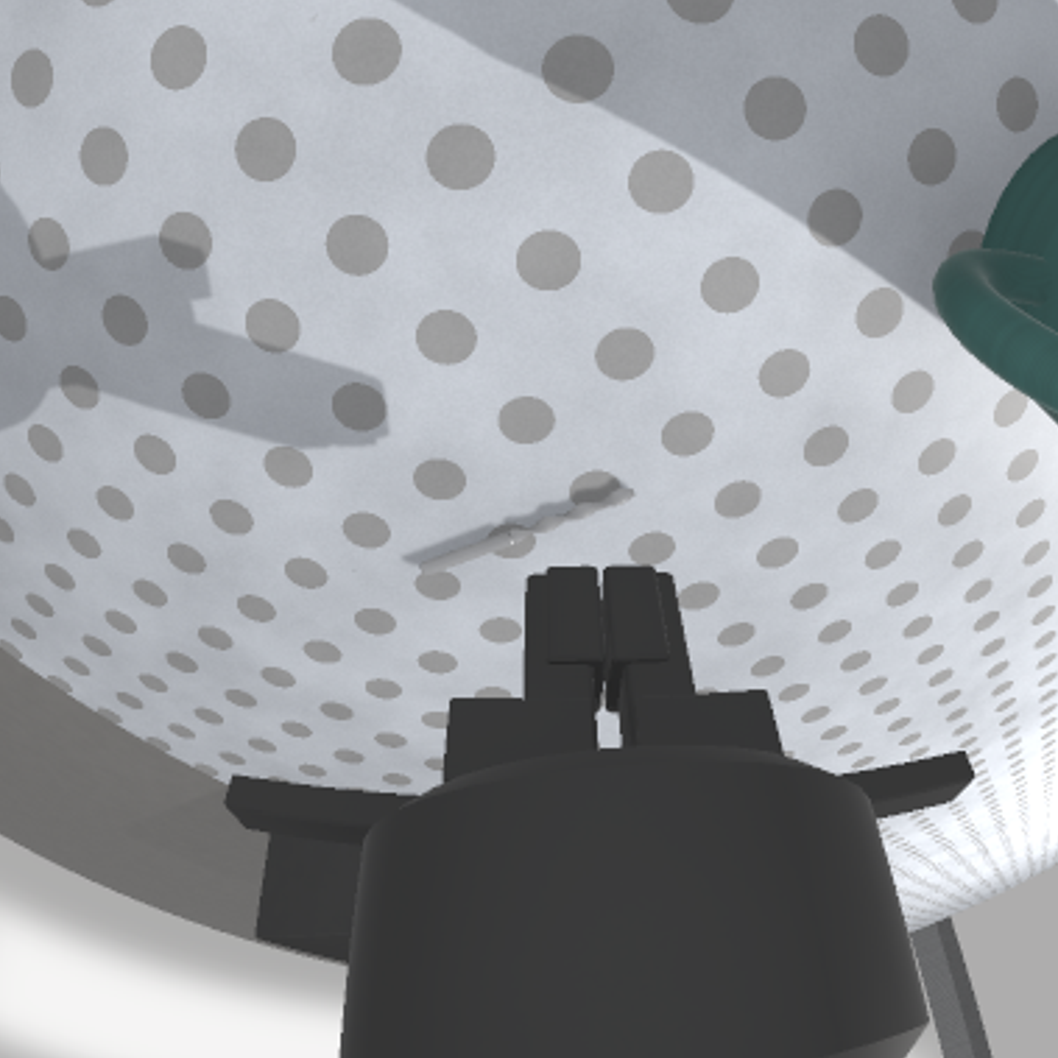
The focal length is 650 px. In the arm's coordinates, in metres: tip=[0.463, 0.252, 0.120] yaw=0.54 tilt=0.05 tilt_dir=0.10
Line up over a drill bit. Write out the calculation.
Drill bit: at (523, 534)
Going straight down, the gripper lands at: (582, 482)
Offset right in the picture ≈ -0.014 m
Offset up in the picture ≈ -0.013 m
Picture right, in the arm's axes = (cos(yaw), sin(yaw)) = (cos(0.54), sin(0.54)) = (0.858, 0.514)
Picture up, in the arm's axes = (-sin(yaw), cos(yaw)) = (-0.514, 0.858)
Move = offset right * picture right + offset up * picture up = -0.014 * (0.858, 0.514) + (-0.013) * (-0.514, 0.858) = (-0.005, -0.018) m
New position = tip + move = (0.463, 0.252) + (-0.005, -0.018) = (0.458, 0.234) m
Distance to move = sqrt((-0.005)^2 + (-0.018)^2) = 0.019 m
Lined up to begin with (within 0.02 m)? 0.019 < 0.02, so yes
